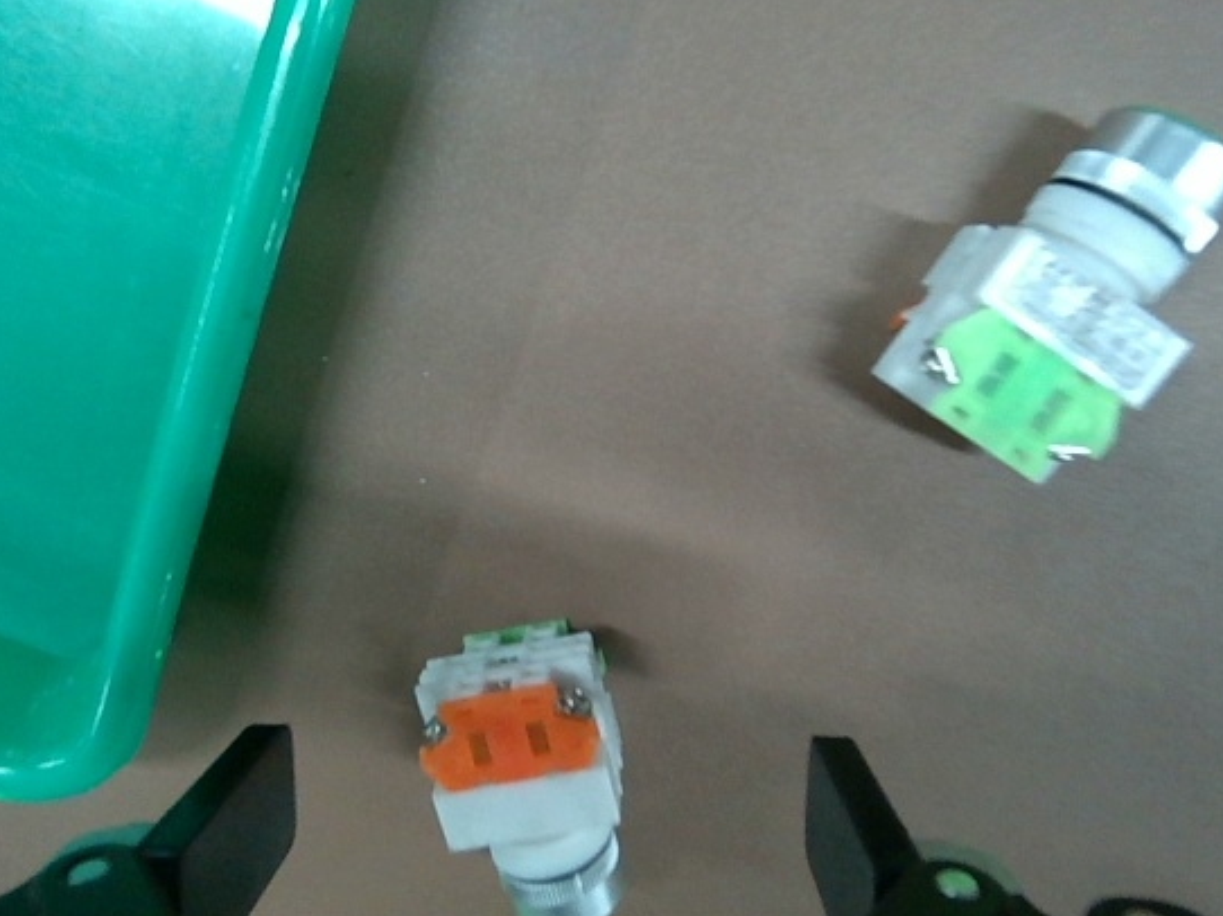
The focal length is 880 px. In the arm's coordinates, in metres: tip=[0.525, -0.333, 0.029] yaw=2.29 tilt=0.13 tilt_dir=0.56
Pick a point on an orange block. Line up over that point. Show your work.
Orange block: pixel (524, 772)
Where the gripper would land: (556, 759)
Offset right in the image ≈ -0.007 m
Offset up in the image ≈ -0.003 m
Image right, in the arm's axes = (cos(yaw), sin(yaw)) = (cos(2.29), sin(2.29)) = (-0.659, 0.752)
Image up, in the arm's axes = (-sin(yaw), cos(yaw)) = (-0.752, -0.659)
Move = offset right × image right + offset up × image up = -0.007 × (-0.659, 0.752) + (-0.003) × (-0.752, -0.659) = (0.007, -0.003) m
Target = tip + move = (0.525, -0.333) + (0.007, -0.003) = (0.532, -0.336) m
Length of the move = √(0.007² + (-0.003)²) = 0.008 m
Lined up already (within 0.02 m)? 0.008 < 0.02, so yes
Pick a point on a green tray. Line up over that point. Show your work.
Green tray: pixel (37, 244)
Where the gripper would land: (556, 759)
Offset right in the image ≈ -0.103 m
Offset up in the image ≈ 0.102 m
Image right, in the arm's axes = (cos(yaw), sin(yaw)) = (cos(2.29), sin(2.29)) = (-0.659, 0.752)
Image up, in the arm's axes = (-sin(yaw), cos(yaw)) = (-0.752, -0.659)
Move = offset right × image right + offset up × image up = -0.103 × (-0.659, 0.752) + 0.102 × (-0.752, -0.659) = (-0.009, -0.145) m
Target = tip + move = (0.525, -0.333) + (-0.009, -0.145) = (0.516, -0.478) m
Length of the move = √((-0.009)² + (-0.145)²) = 0.145 m
Lined up already (within 0.02 m)? 0.145 ≥ 0.02, so no
